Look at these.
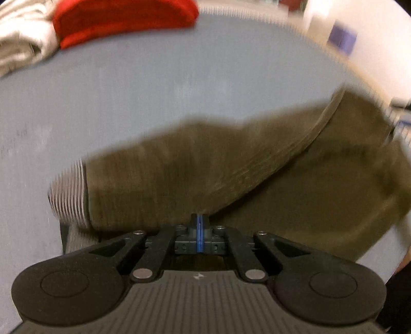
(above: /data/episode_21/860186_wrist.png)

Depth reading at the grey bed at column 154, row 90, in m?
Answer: 0.368 meters
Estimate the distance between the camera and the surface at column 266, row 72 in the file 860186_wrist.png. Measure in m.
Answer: 0.475 meters
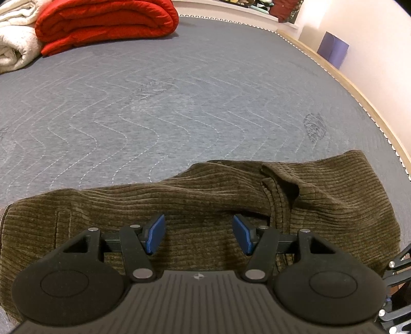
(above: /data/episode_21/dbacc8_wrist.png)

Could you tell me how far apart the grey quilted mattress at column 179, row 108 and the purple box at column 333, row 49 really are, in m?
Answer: 1.241 meters
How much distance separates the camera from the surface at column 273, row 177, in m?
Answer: 0.227 meters
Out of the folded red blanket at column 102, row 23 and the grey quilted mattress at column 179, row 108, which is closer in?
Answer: the grey quilted mattress
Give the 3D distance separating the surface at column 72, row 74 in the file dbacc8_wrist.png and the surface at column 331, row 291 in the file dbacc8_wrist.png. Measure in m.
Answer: 0.625 meters
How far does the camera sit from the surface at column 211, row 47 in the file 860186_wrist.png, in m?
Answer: 0.541 meters
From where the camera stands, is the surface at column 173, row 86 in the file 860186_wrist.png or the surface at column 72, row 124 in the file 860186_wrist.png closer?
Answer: the surface at column 72, row 124 in the file 860186_wrist.png
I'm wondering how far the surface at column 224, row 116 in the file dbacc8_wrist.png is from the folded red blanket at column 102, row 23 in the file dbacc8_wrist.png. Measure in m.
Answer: 0.602 meters
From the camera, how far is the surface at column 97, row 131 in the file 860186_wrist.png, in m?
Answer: 0.292 meters
